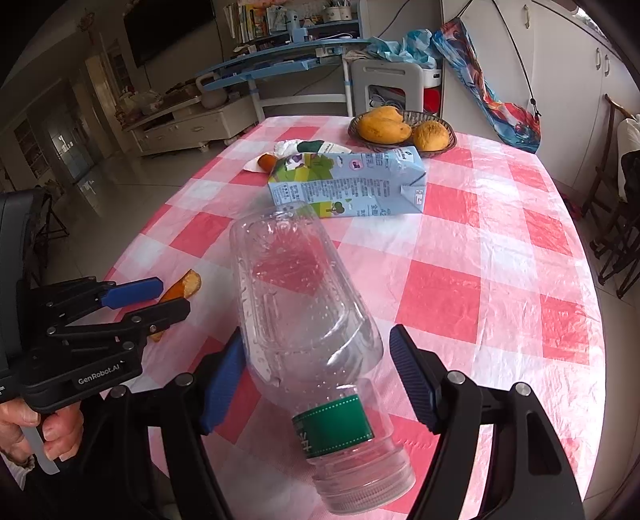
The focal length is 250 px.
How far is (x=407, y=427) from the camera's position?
10.4cm

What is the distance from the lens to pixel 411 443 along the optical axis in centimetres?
9.7

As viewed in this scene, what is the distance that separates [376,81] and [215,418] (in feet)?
3.87

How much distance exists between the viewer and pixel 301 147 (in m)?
0.24

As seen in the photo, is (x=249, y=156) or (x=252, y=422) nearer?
(x=252, y=422)

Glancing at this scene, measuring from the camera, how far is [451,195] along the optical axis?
0.688 feet

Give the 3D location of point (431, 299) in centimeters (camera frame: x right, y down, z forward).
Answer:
(7.3, 2.0, 14.9)

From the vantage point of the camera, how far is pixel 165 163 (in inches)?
61.52

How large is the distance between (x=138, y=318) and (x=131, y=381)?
0.219 feet

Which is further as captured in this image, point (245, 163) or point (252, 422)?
point (245, 163)

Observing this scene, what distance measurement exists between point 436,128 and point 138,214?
5.005 ft

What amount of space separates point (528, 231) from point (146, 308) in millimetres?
317

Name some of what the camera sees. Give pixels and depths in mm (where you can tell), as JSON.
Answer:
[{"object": "clear bottle", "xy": [304, 304]}, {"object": "woven basket", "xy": [444, 138], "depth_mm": 239}]

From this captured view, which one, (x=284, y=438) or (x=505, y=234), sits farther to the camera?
(x=505, y=234)

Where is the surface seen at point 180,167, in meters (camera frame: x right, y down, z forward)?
(-0.979, -0.712, 1.418)

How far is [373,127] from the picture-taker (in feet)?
0.84

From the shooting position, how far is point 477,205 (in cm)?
19.6

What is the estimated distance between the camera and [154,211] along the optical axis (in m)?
1.11
